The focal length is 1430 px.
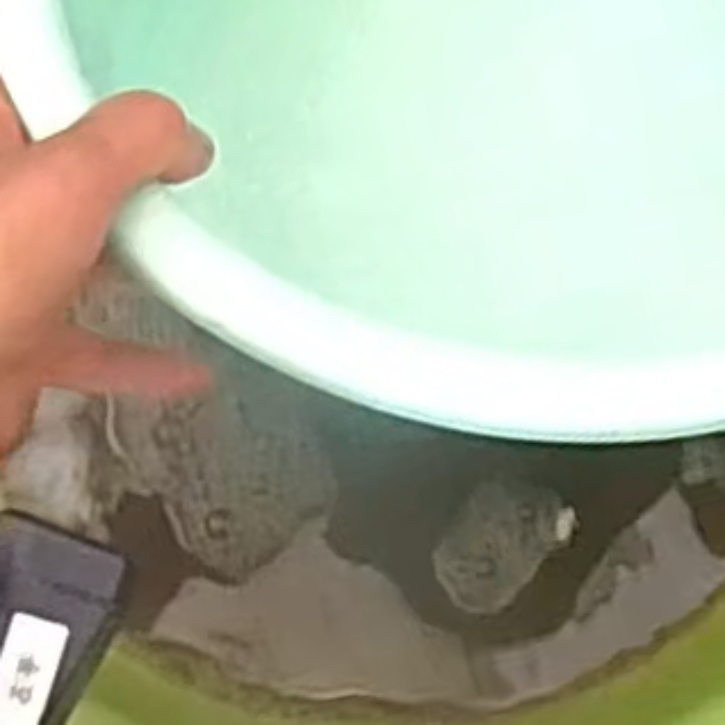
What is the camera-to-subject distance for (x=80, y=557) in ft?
1.018

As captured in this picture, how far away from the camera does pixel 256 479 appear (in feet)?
1.721

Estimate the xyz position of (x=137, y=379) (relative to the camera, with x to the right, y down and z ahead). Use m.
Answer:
(-0.064, 0.005, 0.411)

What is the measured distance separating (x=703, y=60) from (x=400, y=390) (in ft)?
0.747

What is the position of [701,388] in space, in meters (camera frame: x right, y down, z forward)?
(0.082, 0.006, 0.356)

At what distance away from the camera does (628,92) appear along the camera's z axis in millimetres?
518

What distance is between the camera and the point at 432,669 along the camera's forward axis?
638 mm

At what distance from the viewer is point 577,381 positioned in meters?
0.357

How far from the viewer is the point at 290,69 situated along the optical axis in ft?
1.697

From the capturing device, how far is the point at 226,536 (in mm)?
526

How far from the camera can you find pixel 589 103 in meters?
0.521

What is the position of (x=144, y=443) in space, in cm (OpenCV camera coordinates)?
(-8.1, 2.9, 53.4)

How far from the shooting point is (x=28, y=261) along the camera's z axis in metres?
0.317
